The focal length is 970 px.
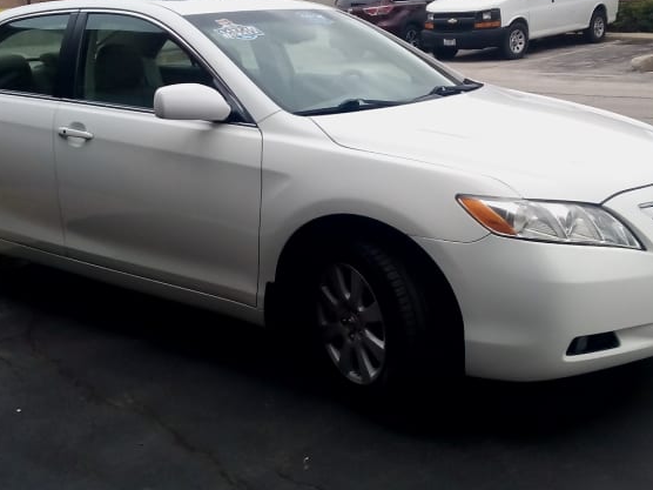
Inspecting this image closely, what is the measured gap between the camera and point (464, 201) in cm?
349

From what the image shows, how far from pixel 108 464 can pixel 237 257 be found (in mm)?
1049

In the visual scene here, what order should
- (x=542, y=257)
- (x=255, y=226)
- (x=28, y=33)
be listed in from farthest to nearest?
(x=28, y=33)
(x=255, y=226)
(x=542, y=257)

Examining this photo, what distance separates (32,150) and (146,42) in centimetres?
86

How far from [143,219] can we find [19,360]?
3.07ft

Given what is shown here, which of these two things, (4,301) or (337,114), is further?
(4,301)

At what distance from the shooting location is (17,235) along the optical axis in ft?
17.0

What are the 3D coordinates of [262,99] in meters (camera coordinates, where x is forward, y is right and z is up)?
(4.14, -0.27, 0.62)

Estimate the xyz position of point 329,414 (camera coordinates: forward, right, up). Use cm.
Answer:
(394, 1, -69)

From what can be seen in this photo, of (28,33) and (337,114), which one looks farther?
(28,33)

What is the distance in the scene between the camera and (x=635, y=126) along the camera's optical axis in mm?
4413

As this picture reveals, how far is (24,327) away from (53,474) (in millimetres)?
1748

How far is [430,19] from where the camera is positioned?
67.6 feet

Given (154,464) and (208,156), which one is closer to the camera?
(154,464)

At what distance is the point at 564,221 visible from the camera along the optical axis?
11.3 feet

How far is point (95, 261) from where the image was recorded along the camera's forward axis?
4799 mm

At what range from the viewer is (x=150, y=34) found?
4615 millimetres

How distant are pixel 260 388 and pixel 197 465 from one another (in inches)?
28.2

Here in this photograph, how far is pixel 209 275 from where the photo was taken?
429cm

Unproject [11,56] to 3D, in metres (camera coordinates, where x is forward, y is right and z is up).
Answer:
(5.27, -1.72, 1.03)

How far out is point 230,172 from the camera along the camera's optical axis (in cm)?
411

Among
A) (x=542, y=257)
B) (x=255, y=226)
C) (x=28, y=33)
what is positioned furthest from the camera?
(x=28, y=33)

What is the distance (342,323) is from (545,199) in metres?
0.97
